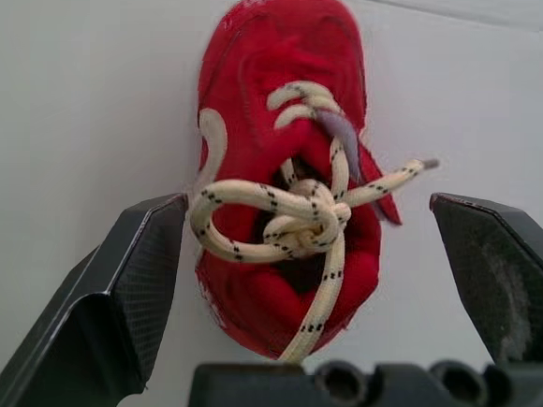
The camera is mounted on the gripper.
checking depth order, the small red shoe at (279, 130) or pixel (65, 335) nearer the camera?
Pixel (65, 335)
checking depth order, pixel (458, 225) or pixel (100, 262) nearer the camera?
Pixel (100, 262)
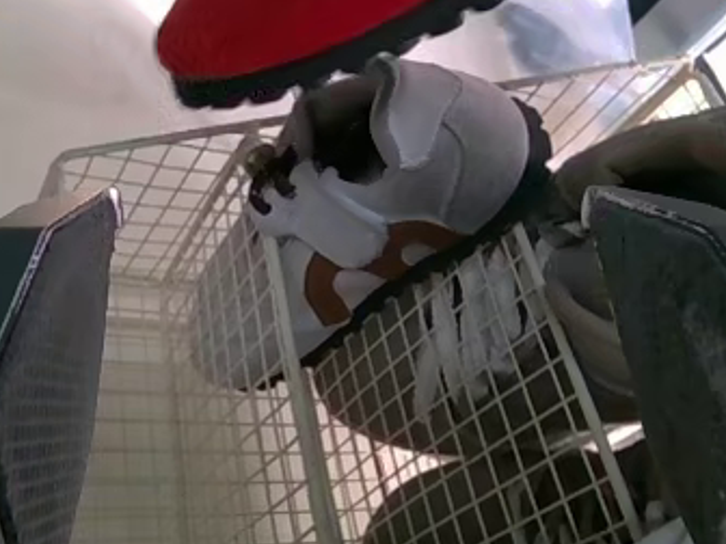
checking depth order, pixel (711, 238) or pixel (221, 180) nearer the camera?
Pixel (711, 238)
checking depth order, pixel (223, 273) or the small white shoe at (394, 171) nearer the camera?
The small white shoe at (394, 171)
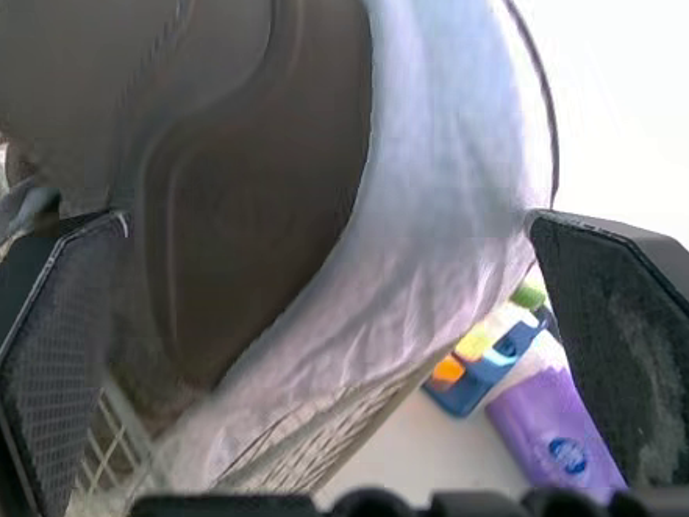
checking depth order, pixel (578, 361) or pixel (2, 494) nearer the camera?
Pixel (2, 494)
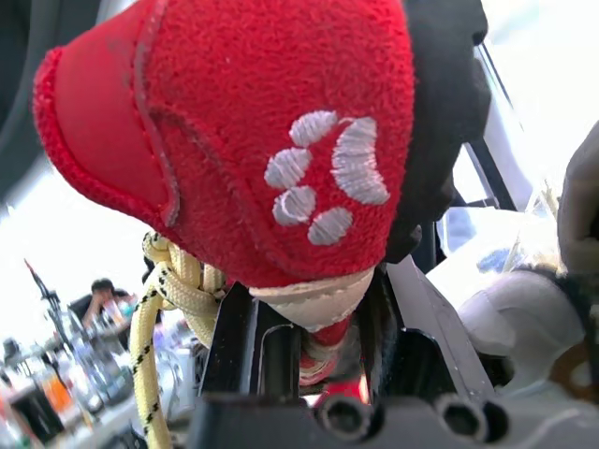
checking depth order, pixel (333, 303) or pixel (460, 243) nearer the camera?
Pixel (333, 303)
